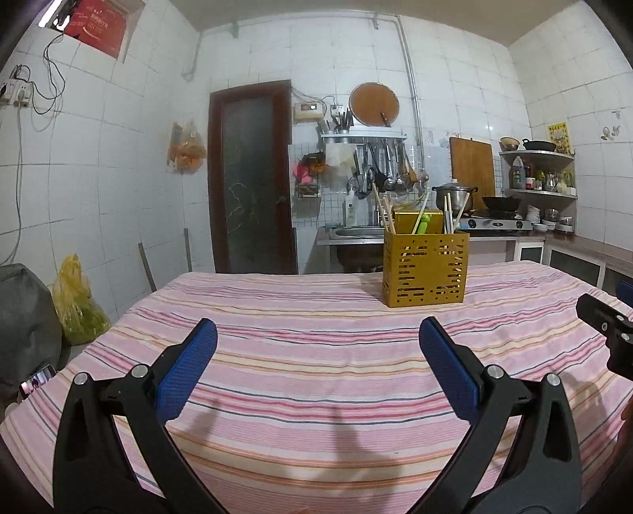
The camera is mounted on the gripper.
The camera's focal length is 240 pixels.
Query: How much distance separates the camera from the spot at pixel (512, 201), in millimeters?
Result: That's 1208 mm.
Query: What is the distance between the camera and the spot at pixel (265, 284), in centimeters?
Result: Depth: 53.1 cm.
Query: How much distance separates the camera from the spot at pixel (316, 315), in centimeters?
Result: Maybe 38.5 cm.
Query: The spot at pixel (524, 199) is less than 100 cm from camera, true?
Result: no
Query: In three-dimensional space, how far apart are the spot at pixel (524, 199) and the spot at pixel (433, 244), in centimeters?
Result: It's about 202.4 cm.
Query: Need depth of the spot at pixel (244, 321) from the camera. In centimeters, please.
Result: Looks like 36.5 cm.
